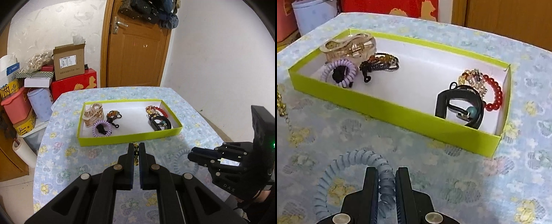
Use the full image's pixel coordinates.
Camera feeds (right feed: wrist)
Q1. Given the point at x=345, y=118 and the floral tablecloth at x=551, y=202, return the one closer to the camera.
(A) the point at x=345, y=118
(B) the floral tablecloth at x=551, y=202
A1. B

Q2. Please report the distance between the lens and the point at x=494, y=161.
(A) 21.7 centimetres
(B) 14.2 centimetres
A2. A

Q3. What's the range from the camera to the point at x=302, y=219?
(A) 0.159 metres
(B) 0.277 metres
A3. A

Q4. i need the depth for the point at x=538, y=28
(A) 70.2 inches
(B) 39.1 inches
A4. B

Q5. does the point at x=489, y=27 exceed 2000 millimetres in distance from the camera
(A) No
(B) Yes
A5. A

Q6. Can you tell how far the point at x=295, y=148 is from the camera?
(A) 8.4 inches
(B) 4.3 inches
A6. A

